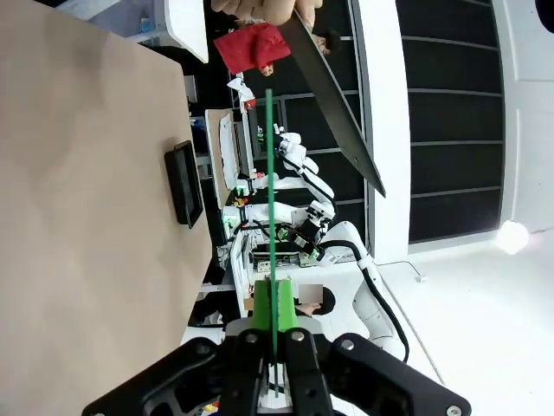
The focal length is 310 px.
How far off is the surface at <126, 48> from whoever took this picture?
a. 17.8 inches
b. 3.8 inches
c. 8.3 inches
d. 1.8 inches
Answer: a.
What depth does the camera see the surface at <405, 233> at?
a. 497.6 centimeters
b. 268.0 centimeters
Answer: a.
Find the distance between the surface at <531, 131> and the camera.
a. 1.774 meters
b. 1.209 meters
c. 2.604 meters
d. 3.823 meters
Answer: d.
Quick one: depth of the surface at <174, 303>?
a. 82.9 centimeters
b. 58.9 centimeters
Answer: b.
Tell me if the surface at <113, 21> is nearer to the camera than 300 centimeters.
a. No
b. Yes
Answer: b.
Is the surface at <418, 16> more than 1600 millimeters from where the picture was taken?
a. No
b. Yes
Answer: b.
